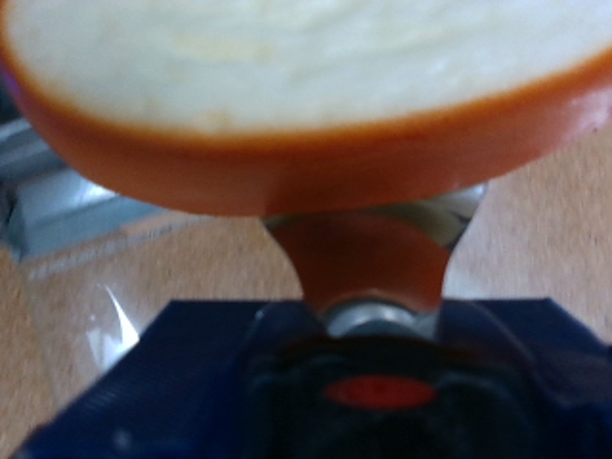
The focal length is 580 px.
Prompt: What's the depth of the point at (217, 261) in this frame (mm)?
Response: 254 mm.

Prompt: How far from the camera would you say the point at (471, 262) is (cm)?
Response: 24.5 cm.

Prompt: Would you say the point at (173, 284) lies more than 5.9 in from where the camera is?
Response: Yes.

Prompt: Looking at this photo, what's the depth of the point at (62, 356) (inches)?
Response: 9.8 in.

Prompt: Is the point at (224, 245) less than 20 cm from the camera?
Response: No.

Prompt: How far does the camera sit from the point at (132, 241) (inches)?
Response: 10.2 in.

